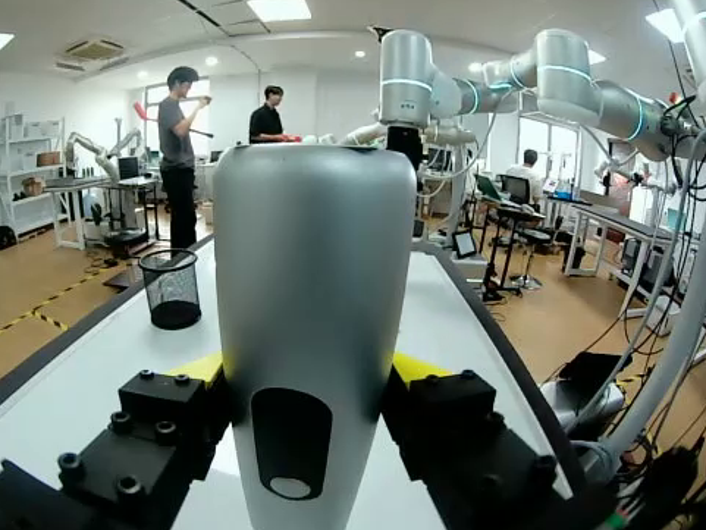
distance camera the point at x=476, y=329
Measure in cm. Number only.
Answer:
46
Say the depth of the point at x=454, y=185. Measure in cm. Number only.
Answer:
235
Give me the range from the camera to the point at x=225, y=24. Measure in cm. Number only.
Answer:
265
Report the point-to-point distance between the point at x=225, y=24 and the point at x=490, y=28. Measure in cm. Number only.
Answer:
318
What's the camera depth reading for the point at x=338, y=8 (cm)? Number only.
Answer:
250
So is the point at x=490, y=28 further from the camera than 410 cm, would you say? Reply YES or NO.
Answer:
NO
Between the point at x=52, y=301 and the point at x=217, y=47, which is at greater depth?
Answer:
point at x=217, y=47
